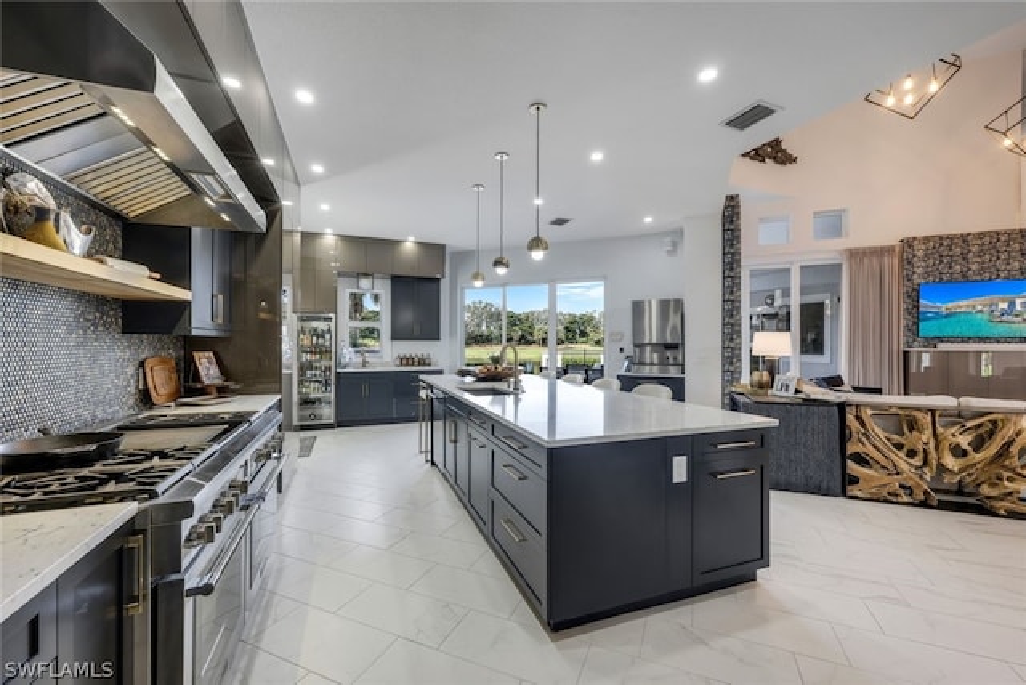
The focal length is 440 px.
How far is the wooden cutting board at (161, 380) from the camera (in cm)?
274.4
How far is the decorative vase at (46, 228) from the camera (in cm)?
147.6
